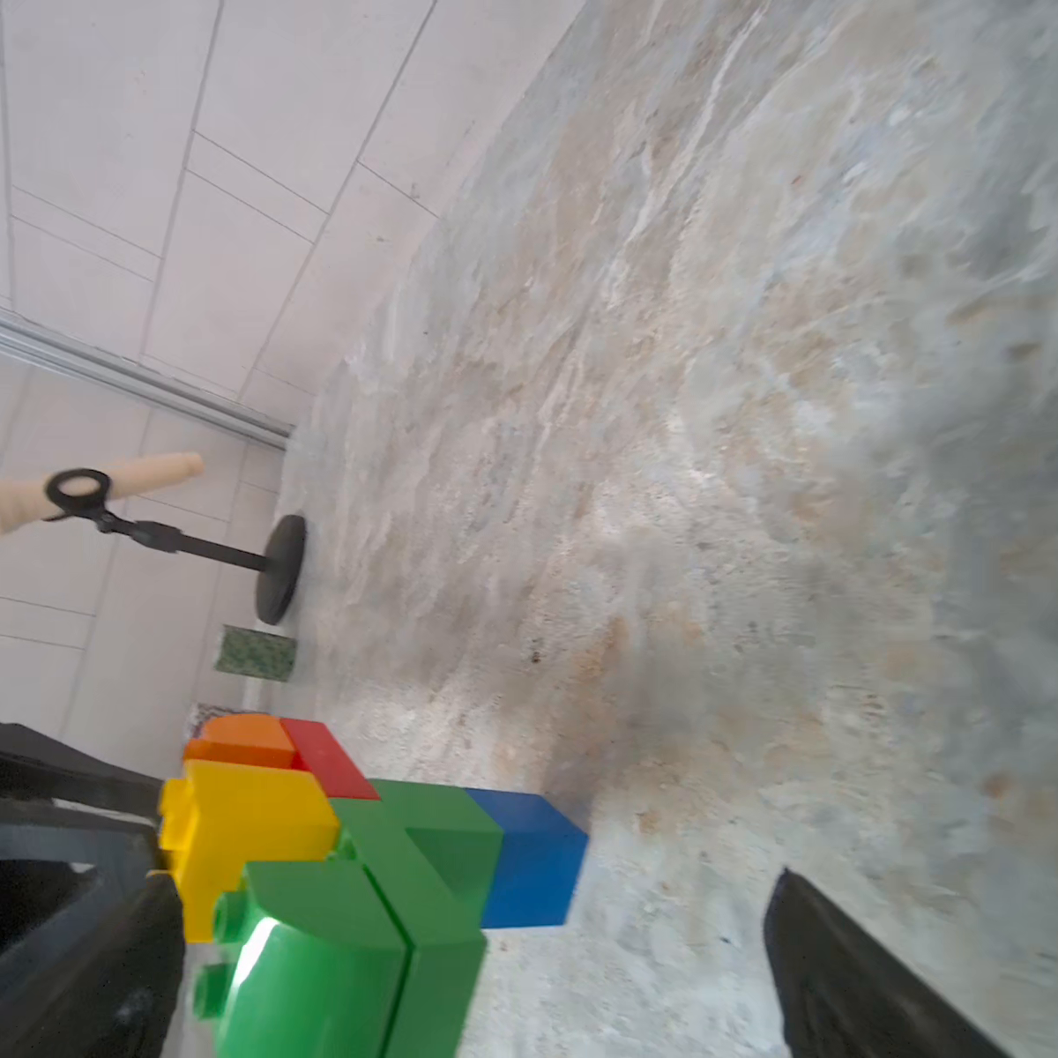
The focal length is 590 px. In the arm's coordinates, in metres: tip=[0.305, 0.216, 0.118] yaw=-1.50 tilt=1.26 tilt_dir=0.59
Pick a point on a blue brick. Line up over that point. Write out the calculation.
Blue brick: pixel (541, 853)
Where the gripper would land: (842, 909)
Offset right in the image ≈ -0.089 m
Offset up in the image ≈ 0.016 m
Image right, in the arm's axes = (cos(yaw), sin(yaw)) = (cos(-1.50), sin(-1.50)) = (0.071, -0.997)
Image up, in the arm's axes = (-sin(yaw), cos(yaw)) = (0.997, 0.071)
Move = offset right × image right + offset up × image up = -0.089 × (0.071, -0.997) + 0.016 × (0.997, 0.071) = (0.010, 0.090) m
New position = tip + move = (0.305, 0.216) + (0.010, 0.090) = (0.315, 0.306) m
Length of the move = √(0.010² + 0.090²) = 0.091 m
Lined up before moving (within 0.02 m)? 0.091 ≥ 0.02, so no
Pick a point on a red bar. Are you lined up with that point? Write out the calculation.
Red bar: pixel (324, 758)
Where the gripper would land: (842, 909)
Offset right in the image ≈ -0.110 m
Offset up in the image ≈ 0.041 m
Image right, in the arm's axes = (cos(yaw), sin(yaw)) = (cos(-1.50), sin(-1.50)) = (0.071, -0.997)
Image up, in the arm's axes = (-sin(yaw), cos(yaw)) = (0.997, 0.071)
Move = offset right × image right + offset up × image up = -0.110 × (0.071, -0.997) + 0.041 × (0.997, 0.071) = (0.033, 0.113) m
New position = tip + move = (0.305, 0.216) + (0.033, 0.113) = (0.338, 0.329) m
Length of the move = √(0.033² + 0.113²) = 0.118 m
Lined up (within 0.02 m)? 0.118 ≥ 0.02, so no
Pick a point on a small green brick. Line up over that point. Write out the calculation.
Small green brick: pixel (448, 824)
Where the gripper would land: (842, 909)
Offset right in the image ≈ -0.087 m
Offset up in the image ≈ 0.022 m
Image right, in the arm's axes = (cos(yaw), sin(yaw)) = (cos(-1.50), sin(-1.50)) = (0.071, -0.997)
Image up, in the arm's axes = (-sin(yaw), cos(yaw)) = (0.997, 0.071)
Move = offset right × image right + offset up × image up = -0.087 × (0.071, -0.997) + 0.022 × (0.997, 0.071) = (0.016, 0.088) m
New position = tip + move = (0.305, 0.216) + (0.016, 0.088) = (0.321, 0.304) m
Length of the move = √(0.016² + 0.088²) = 0.089 m
Lined up before moving (within 0.02 m)? 0.089 ≥ 0.02, so no
